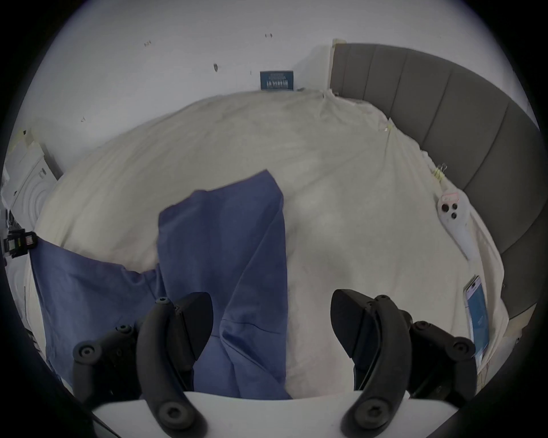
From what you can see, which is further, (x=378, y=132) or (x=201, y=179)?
(x=378, y=132)

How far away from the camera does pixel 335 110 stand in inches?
15.83

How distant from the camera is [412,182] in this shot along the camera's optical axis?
21.3cm

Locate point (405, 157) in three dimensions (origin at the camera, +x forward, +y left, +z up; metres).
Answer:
(0.247, -0.271, 0.127)

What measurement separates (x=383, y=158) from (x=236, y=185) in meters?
0.270

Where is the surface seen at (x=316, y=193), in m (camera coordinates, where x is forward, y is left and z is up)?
(0.206, -0.055, 0.034)

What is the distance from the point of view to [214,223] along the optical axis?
215 mm

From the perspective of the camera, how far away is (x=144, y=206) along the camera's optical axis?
208 mm

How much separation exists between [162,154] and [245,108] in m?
0.298

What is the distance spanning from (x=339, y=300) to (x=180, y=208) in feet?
0.698

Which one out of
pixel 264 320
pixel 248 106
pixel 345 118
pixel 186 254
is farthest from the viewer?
pixel 248 106

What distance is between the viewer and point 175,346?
0.056 meters

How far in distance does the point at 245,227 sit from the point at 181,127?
428mm

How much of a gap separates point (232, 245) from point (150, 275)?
0.112 metres

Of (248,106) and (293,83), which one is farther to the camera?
(293,83)

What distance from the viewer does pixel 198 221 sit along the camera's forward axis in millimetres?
215

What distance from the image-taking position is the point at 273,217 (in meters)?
0.188

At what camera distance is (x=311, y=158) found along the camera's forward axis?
0.817ft

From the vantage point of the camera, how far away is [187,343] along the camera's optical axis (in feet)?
0.223

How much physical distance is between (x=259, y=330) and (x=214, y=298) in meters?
0.062

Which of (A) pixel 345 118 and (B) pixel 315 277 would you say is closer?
(B) pixel 315 277

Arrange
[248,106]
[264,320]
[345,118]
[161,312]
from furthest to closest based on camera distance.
[248,106], [345,118], [264,320], [161,312]

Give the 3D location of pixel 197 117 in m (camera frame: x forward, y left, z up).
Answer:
(0.432, 0.256, 0.341)
